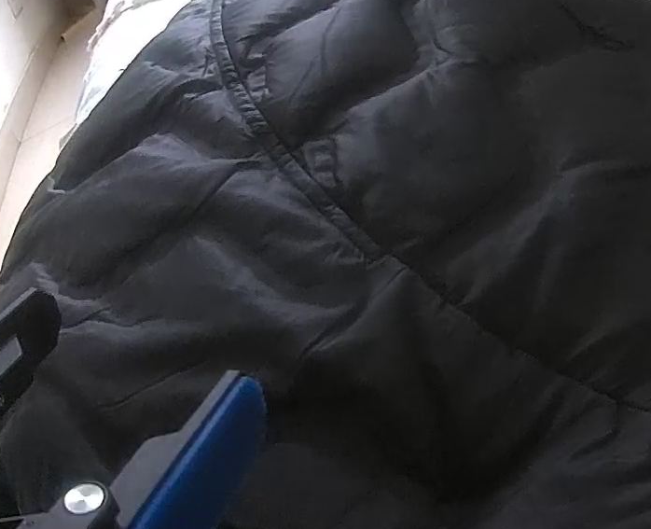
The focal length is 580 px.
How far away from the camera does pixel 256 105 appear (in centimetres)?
23.8

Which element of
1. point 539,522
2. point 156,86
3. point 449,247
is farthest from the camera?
point 156,86

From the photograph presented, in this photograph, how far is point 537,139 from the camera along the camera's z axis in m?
0.183

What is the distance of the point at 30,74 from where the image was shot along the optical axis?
147.4 cm

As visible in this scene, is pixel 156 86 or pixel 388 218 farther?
pixel 156 86

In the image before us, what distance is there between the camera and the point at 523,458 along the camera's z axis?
14.4cm

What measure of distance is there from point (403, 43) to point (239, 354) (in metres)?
0.148

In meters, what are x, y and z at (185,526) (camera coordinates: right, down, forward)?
(-0.025, 0.042, 0.086)

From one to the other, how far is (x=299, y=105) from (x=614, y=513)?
18.3 centimetres

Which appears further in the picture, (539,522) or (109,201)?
(109,201)

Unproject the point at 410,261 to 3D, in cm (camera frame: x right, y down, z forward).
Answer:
(2.6, -0.1, 17.4)

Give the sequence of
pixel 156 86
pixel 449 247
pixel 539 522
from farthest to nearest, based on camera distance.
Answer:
pixel 156 86 → pixel 449 247 → pixel 539 522

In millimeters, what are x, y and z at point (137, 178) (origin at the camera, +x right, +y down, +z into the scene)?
(-77, -32, 221)

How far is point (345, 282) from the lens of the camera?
0.177 meters

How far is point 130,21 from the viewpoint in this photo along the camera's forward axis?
56.6 cm

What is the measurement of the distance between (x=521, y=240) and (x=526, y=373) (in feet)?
0.134

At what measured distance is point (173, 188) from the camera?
0.214m

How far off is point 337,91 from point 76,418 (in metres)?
0.158

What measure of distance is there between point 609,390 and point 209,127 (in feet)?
0.599

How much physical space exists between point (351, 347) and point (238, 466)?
6.4 cm

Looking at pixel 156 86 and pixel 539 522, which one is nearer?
pixel 539 522

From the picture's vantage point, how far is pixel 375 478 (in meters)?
0.153

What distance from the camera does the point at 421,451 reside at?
154mm
